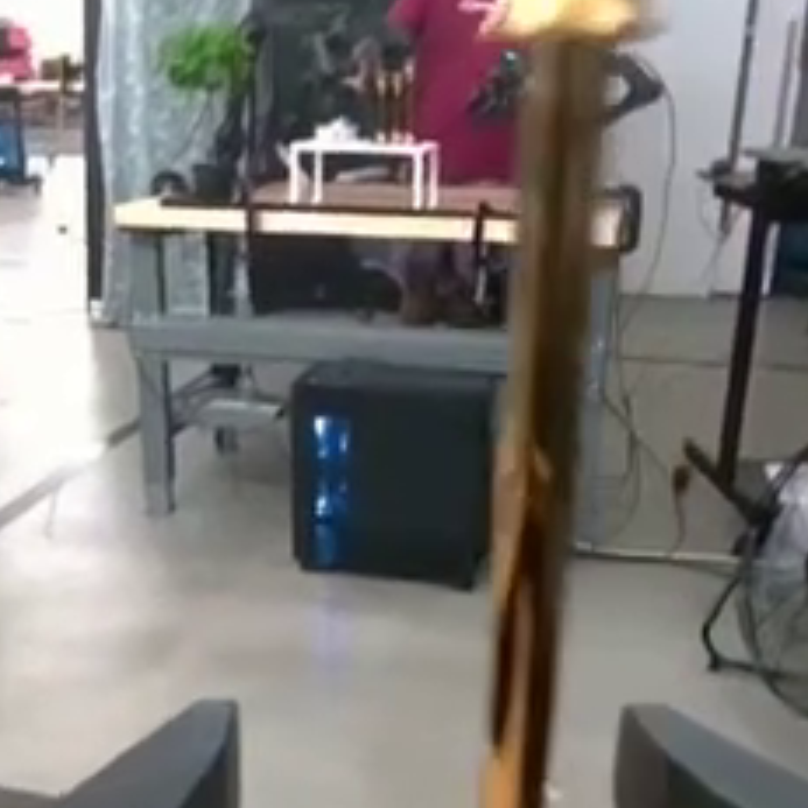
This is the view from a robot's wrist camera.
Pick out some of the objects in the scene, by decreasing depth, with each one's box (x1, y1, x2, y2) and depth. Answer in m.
1. wooden workbench: [112, 182, 640, 514]; 3.005 m
2. white plastic stand: [287, 140, 441, 210]; 2.813 m
3. black computer tower: [290, 364, 500, 588]; 2.742 m
4. green plant: [161, 24, 252, 94]; 2.722 m

